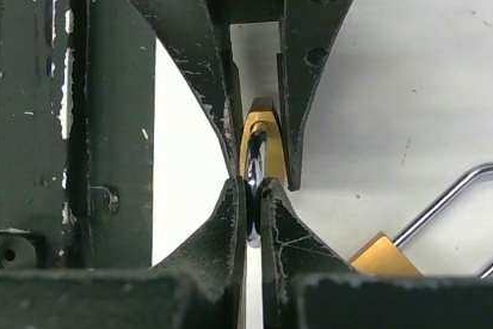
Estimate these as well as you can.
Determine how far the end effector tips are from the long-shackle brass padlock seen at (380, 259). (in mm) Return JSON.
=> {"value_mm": 103}
